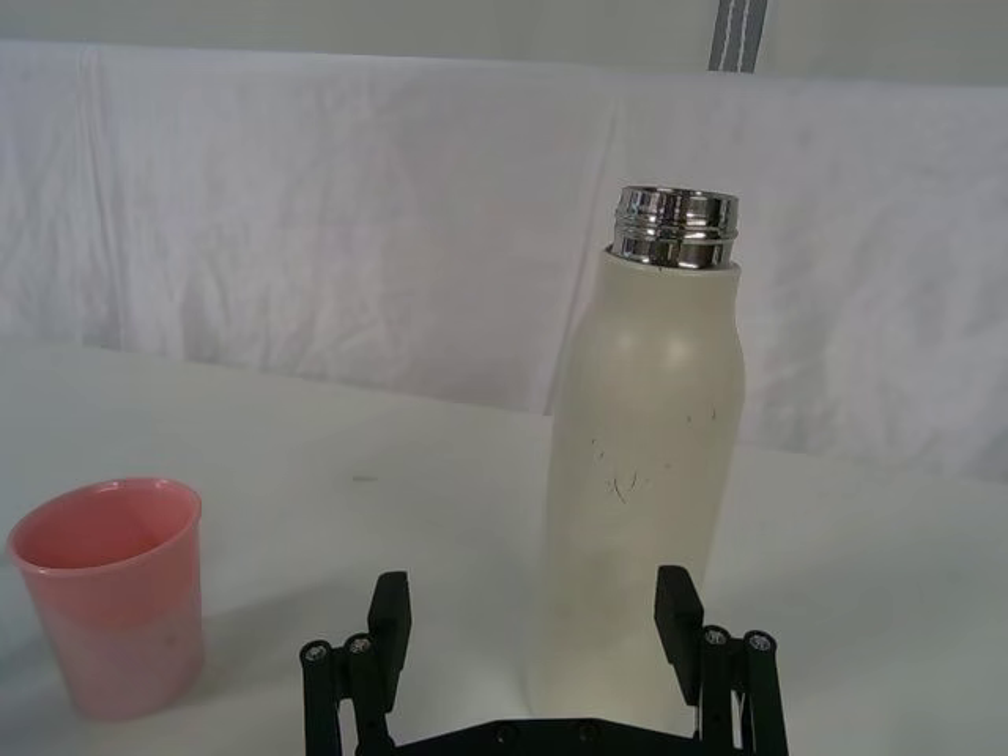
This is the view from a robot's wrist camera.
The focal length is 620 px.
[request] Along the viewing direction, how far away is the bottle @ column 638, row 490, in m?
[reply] About 0.211 m
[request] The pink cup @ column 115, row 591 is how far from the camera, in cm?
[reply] About 23.1 cm
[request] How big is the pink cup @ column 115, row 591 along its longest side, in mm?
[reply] About 102 mm
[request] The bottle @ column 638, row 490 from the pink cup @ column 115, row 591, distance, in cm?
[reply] About 19.8 cm
